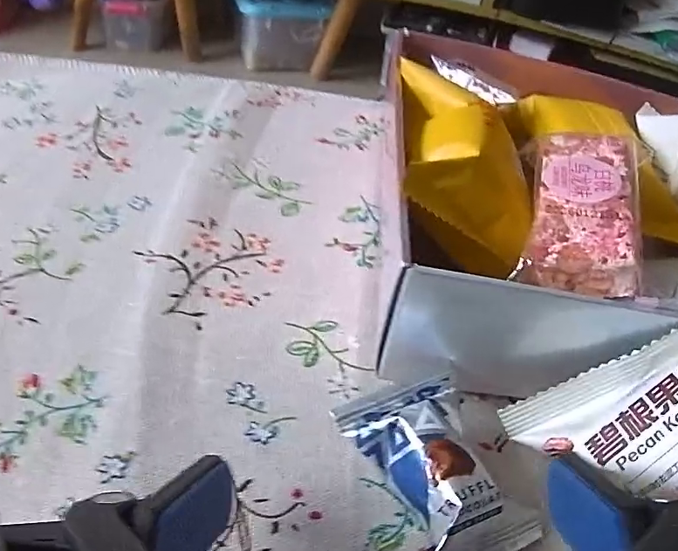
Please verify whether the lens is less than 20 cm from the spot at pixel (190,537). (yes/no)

Yes.

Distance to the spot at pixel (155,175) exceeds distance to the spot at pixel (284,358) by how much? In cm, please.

The spot at pixel (155,175) is farther by 6.4 cm.

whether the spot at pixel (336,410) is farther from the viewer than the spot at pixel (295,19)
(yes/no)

No.

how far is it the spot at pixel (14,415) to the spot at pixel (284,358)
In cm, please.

Around 8.9 cm.

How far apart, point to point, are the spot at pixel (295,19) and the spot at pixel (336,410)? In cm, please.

Straight line: 97.2 cm.

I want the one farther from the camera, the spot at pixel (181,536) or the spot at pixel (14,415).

The spot at pixel (14,415) is further.

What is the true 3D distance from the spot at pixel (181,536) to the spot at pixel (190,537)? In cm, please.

It comes to 0.4 cm.

